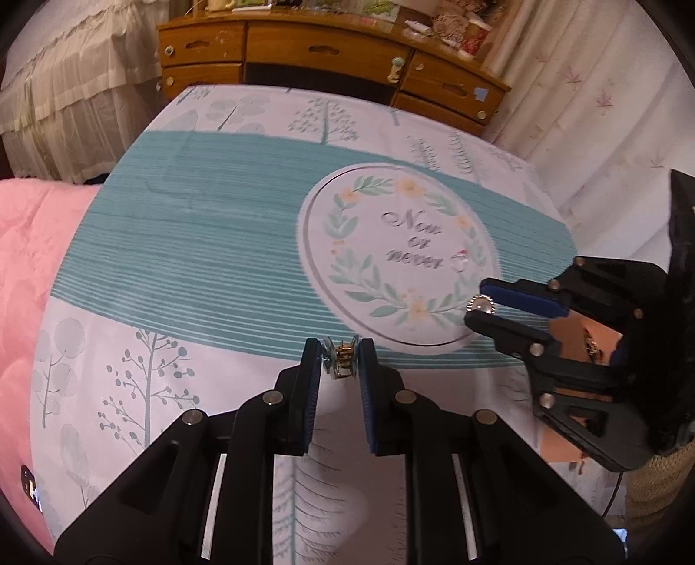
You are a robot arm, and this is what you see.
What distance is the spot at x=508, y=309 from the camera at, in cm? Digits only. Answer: 22.1
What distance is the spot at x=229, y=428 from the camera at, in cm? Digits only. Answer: 6.7
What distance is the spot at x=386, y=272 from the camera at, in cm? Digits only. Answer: 21.1
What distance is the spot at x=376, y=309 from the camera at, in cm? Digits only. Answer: 19.4
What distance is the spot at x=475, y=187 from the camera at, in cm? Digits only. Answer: 30.3
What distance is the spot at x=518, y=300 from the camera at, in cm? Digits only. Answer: 13.4
